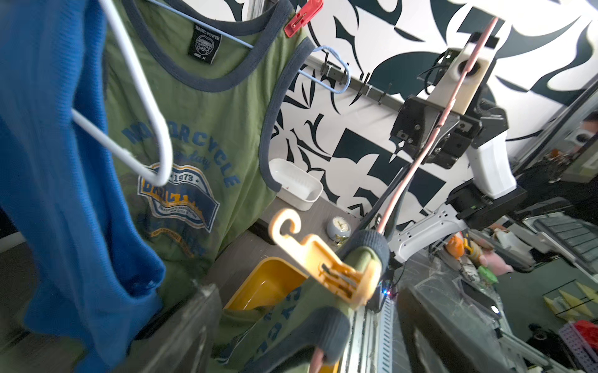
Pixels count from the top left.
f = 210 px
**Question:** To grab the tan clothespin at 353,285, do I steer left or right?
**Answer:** right

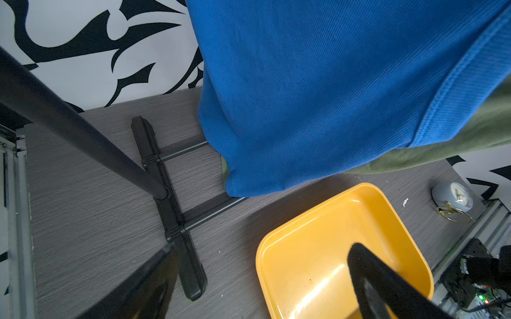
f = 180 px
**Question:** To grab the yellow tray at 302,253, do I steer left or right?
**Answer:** right

